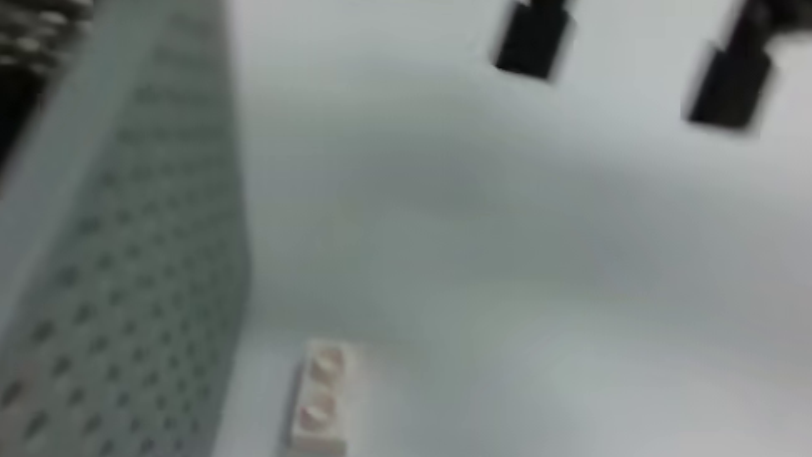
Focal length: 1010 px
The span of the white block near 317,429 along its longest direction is 3 cm.
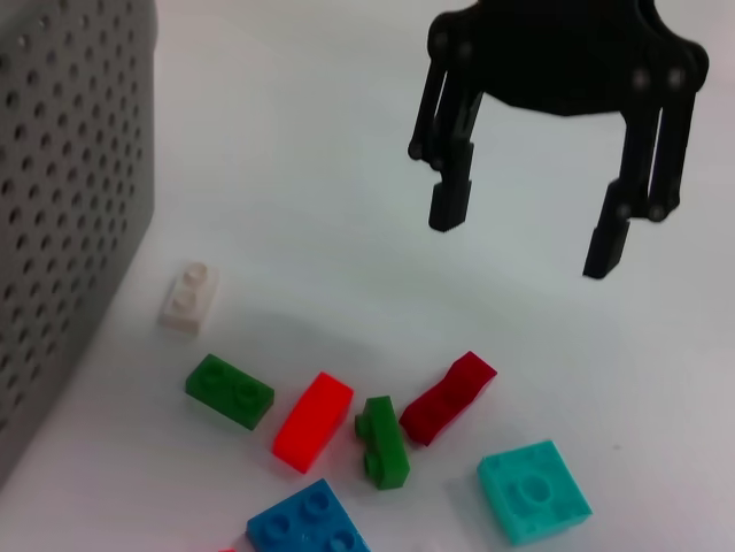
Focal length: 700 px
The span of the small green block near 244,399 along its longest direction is 3 cm.
